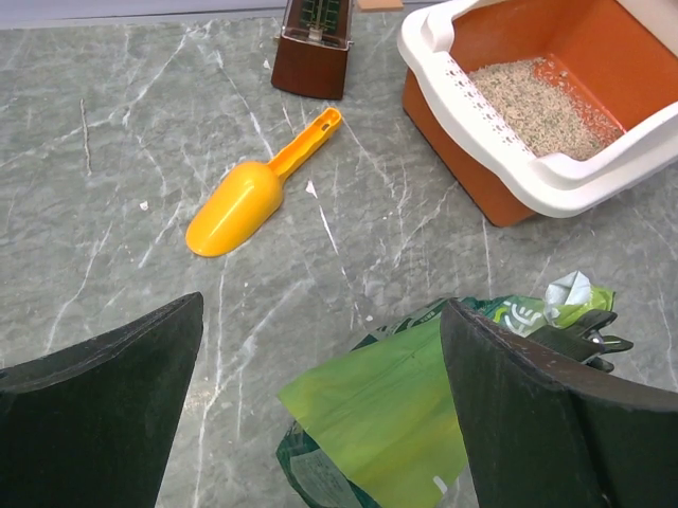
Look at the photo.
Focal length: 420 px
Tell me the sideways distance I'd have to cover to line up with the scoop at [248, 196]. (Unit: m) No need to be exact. 0.09 to the left
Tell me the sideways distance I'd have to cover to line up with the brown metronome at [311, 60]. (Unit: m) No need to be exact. 0.03 to the left
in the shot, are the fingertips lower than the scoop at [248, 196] yes
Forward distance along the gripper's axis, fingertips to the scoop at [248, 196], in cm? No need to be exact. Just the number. 23
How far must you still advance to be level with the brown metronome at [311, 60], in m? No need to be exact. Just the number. 0.40
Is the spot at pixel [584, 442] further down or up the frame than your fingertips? down
